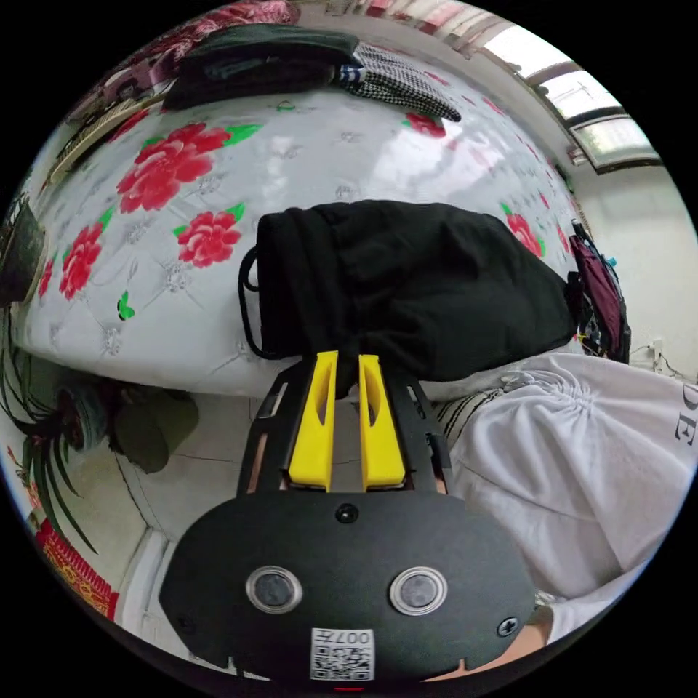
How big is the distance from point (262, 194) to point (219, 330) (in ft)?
0.565

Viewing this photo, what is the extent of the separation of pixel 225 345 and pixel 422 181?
37.5 centimetres

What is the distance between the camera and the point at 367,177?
227mm

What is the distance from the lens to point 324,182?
211mm

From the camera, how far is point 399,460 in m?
0.066

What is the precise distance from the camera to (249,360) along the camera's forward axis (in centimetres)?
19.4

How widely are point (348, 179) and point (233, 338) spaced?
10.02 inches

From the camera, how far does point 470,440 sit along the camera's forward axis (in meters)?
0.214

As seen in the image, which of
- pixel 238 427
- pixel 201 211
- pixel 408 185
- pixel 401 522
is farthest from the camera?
pixel 238 427

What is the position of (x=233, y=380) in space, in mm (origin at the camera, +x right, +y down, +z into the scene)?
(-126, 27, 196)

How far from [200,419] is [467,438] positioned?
3.803 feet

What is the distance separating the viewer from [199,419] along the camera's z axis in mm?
863

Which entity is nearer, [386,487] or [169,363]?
[386,487]

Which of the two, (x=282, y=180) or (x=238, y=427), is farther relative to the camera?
(x=238, y=427)

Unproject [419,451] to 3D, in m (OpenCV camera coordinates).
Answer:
(0.025, 0.036, 0.068)

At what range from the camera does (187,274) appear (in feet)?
0.551

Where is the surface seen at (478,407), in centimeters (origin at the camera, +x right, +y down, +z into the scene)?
(17.4, 7.2, 24.2)

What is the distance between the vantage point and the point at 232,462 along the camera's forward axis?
0.892 m

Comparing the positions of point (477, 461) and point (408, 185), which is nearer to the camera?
point (477, 461)

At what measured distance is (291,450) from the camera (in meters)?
0.068

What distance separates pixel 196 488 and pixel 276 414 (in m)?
1.374

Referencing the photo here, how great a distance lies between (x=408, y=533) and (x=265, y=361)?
0.192m

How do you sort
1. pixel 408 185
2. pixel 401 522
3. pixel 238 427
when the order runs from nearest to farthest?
1. pixel 401 522
2. pixel 408 185
3. pixel 238 427
